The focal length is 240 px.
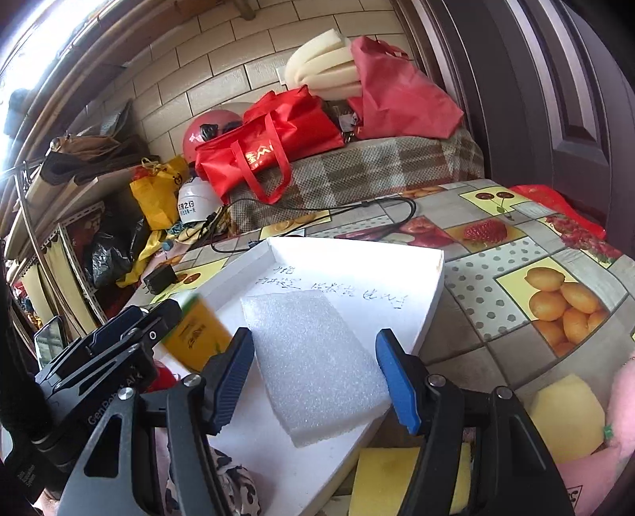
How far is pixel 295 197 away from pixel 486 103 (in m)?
0.615

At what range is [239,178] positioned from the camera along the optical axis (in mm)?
583

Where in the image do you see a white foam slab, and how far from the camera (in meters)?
(313, 365), 0.113 meters

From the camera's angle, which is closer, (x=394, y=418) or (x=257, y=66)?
(x=394, y=418)

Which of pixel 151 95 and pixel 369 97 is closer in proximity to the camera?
pixel 369 97

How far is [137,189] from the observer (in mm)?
646

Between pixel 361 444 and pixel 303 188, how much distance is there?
0.602 metres

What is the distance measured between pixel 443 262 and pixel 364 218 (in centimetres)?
27.0

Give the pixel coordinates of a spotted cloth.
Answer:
(234, 480)

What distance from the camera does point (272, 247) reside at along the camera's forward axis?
1.169 feet

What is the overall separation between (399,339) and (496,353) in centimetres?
8.4

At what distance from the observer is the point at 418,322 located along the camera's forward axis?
7.64 inches

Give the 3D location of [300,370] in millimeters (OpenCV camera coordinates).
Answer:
(-7, 49, 110)

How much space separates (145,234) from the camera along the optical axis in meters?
0.763

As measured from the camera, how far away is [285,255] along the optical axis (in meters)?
0.348

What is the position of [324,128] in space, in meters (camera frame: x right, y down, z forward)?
(0.024, -0.366, 0.566)

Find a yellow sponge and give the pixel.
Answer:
(385,476)

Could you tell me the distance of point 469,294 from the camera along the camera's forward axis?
204 millimetres

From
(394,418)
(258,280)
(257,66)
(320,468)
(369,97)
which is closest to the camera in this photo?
(320,468)

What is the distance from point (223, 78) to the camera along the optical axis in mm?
711
